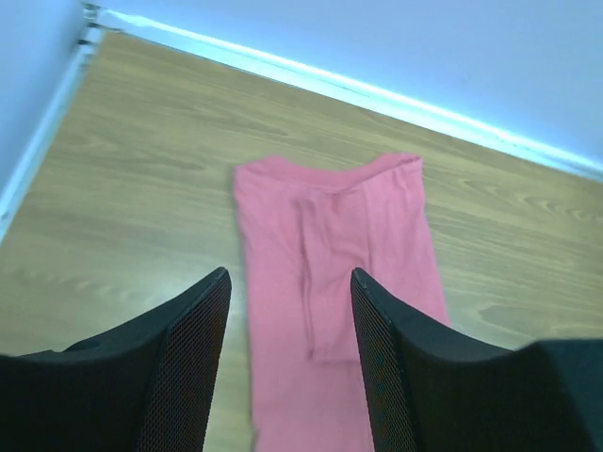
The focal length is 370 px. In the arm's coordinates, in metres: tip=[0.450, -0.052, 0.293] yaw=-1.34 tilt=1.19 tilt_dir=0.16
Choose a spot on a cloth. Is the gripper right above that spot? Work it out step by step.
Cloth: at (315, 225)
Where the gripper would land: (252, 322)
Error right in the picture ≈ 0.071 m
Error up in the picture ≈ 0.118 m
Picture right, in the arm's axes = (cos(yaw), sin(yaw)) = (cos(-1.34), sin(-1.34)) = (0.229, -0.973)
Picture up, in the arm's axes = (-sin(yaw), cos(yaw)) = (0.973, 0.229)
Move = error right × picture right + error up × picture up = 0.071 × (0.229, -0.973) + 0.118 × (0.973, 0.229) = (0.131, -0.042) m
Goal = tip + move = (0.450, -0.052) + (0.131, -0.042) = (0.581, -0.094) m
Length of the move = √(0.131² + (-0.042)²) = 0.138 m
Lined up (within 0.02 m)? 0.138 ≥ 0.02, so no
